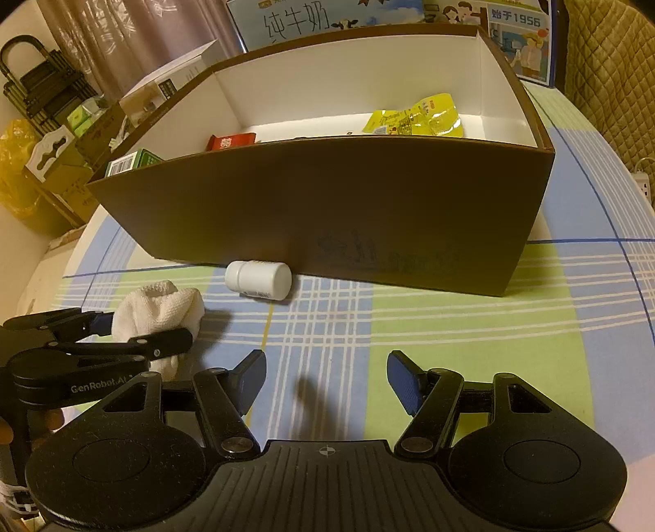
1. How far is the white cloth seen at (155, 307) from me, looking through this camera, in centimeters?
19.0 centimeters
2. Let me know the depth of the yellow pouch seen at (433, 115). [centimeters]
26.6 centimeters
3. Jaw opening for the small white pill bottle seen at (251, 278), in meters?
0.026 meters
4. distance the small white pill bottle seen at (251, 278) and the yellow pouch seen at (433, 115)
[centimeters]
23.9 centimeters
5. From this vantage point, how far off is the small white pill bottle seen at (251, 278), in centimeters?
21.6 centimeters
